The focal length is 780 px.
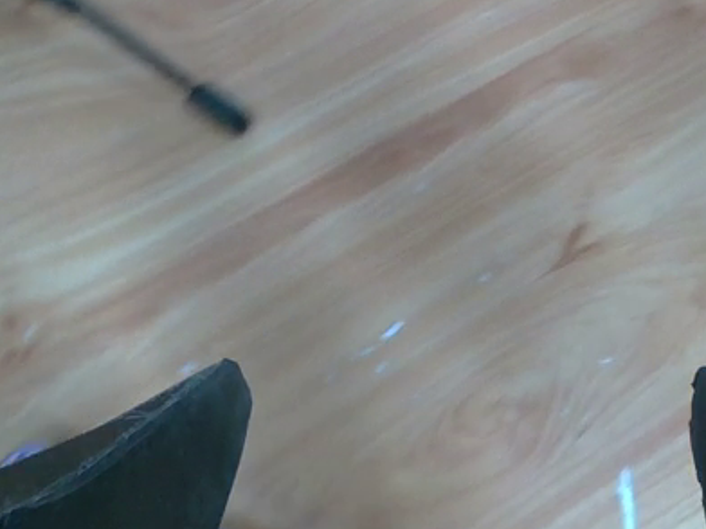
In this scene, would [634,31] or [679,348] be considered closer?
[679,348]

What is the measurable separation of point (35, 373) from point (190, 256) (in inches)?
2.44

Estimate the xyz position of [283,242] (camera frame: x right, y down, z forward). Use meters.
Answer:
(-0.023, -0.008, 0.282)

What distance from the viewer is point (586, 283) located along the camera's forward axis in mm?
281

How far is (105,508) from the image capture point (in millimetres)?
97

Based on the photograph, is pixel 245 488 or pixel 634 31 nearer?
pixel 245 488

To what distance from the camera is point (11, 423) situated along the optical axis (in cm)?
26.8

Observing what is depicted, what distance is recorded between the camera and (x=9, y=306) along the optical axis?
276 mm

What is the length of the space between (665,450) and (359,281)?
127 mm

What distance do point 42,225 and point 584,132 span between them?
19.6 cm

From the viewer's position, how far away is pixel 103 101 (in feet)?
0.952

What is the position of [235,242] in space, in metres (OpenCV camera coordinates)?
(-0.040, -0.008, 0.281)

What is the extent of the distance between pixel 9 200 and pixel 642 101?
232 mm

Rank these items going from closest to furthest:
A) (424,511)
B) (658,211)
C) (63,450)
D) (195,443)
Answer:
1. (63,450)
2. (195,443)
3. (424,511)
4. (658,211)

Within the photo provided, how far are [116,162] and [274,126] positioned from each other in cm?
5.5

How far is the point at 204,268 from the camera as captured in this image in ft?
0.916

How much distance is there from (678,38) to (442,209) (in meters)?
0.122

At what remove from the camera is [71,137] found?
28.7 centimetres

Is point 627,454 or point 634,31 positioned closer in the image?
point 627,454

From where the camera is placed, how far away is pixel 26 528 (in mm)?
81

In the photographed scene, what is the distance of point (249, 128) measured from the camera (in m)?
0.289

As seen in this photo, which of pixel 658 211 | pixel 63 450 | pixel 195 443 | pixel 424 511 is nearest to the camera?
pixel 63 450

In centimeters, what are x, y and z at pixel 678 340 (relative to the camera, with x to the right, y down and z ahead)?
(12.2, 2.9, 27.7)
